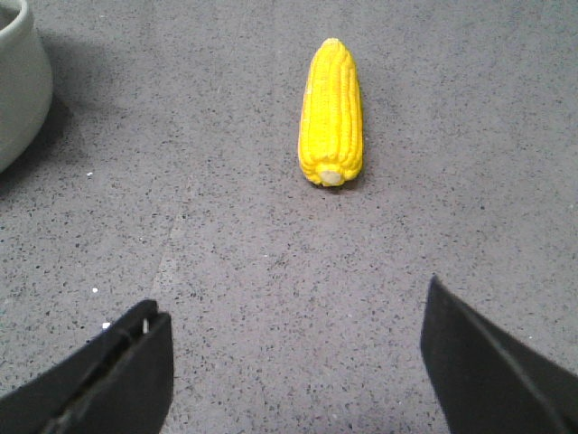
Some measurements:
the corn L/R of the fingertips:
right
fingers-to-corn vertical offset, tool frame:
up: 0.006 m
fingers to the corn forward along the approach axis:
0.245 m
